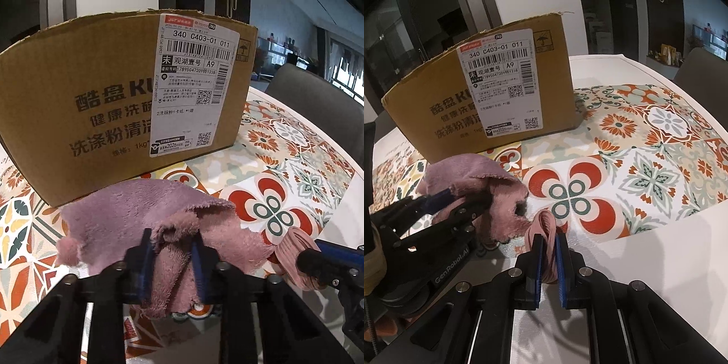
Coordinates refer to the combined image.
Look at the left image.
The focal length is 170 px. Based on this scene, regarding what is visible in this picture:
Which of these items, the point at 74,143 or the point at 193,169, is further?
the point at 193,169

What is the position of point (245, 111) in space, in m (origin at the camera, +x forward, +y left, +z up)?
(0.301, -0.124, 0.137)

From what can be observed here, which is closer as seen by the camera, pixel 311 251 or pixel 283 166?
pixel 311 251

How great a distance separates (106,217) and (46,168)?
0.214ft

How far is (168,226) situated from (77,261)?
7.2 cm

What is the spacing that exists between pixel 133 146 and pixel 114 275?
0.104 m

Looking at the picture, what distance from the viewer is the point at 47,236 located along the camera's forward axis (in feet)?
0.381

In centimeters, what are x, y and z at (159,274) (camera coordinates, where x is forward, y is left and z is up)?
(8.6, 1.2, -5.1)

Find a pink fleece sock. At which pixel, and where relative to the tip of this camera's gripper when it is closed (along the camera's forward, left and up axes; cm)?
(128, 221), offset (-1.7, 2.8, 1.4)

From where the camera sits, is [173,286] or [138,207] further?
[138,207]

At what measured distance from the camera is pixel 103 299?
0.048 meters

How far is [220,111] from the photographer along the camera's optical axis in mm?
157

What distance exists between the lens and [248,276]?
70 mm

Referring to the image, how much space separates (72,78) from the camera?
7.5cm

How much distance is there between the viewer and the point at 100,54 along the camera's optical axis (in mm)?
74

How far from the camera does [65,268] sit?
0.329 ft

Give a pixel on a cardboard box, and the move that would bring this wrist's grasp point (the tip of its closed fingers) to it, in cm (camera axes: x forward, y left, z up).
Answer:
[94, 112], offset (-2.8, 5.0, 9.0)

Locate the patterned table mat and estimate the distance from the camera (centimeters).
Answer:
[300, 157], 21.5 centimeters

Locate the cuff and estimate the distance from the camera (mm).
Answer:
(293, 252), 97 mm

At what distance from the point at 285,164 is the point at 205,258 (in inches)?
7.18

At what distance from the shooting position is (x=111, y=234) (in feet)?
0.340
